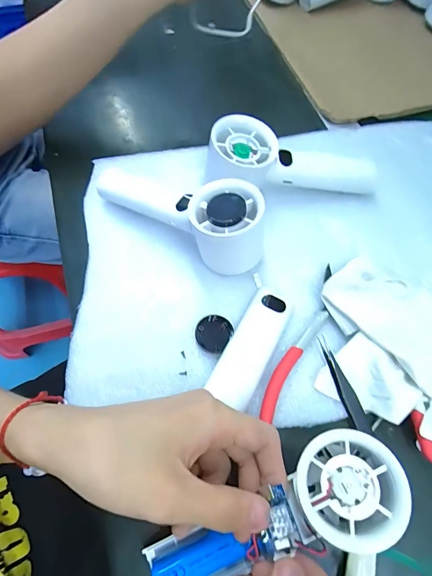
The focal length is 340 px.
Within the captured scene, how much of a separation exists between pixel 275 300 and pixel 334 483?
129 mm

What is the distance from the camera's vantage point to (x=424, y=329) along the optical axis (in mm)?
249

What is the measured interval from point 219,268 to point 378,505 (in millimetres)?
190

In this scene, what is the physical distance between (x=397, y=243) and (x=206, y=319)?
7.49 inches

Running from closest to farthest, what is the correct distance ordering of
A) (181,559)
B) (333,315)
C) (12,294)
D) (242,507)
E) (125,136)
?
(242,507)
(181,559)
(333,315)
(125,136)
(12,294)

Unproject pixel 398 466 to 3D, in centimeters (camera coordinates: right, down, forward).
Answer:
(9.9, 9.7, 18.3)

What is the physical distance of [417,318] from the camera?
0.827 ft

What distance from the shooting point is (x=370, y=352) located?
0.25 metres

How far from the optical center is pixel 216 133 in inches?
11.09

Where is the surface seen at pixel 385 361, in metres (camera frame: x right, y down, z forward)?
(0.122, 0.053, 0.242)

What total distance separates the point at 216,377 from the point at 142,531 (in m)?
0.11

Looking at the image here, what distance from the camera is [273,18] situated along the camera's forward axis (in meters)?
0.44

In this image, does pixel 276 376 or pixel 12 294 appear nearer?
pixel 276 376

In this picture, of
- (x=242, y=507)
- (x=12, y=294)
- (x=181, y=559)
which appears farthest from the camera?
(x=12, y=294)

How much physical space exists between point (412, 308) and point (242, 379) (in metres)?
0.14

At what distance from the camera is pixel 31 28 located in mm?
282

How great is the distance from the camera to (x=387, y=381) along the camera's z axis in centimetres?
23.9

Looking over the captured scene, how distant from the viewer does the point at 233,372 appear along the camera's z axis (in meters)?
0.25

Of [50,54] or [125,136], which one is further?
[125,136]

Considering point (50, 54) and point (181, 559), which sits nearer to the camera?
point (181, 559)

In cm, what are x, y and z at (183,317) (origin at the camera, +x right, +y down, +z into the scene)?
(-2.7, 2.4, 27.6)

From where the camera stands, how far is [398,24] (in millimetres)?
464
